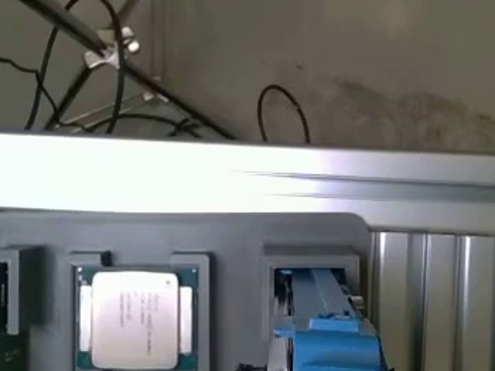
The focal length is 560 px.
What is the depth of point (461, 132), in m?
1.096
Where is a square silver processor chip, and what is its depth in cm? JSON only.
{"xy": [136, 322], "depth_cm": 23.7}
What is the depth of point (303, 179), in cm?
26.1
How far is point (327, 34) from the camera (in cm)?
110.7
